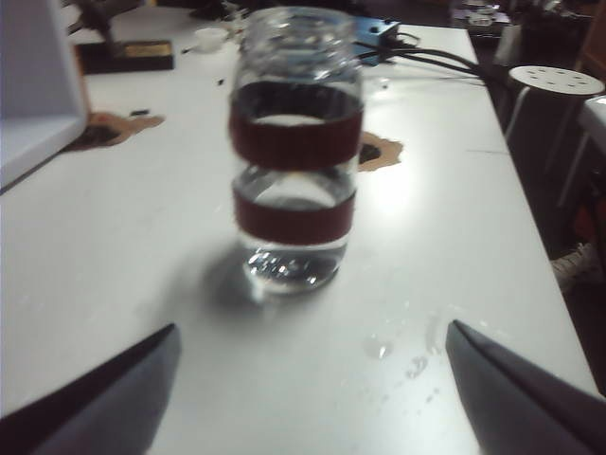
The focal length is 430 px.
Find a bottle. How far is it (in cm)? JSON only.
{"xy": [295, 109], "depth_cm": 18.0}
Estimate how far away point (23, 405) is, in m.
0.197
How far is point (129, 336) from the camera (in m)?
0.224
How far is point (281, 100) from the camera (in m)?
0.179
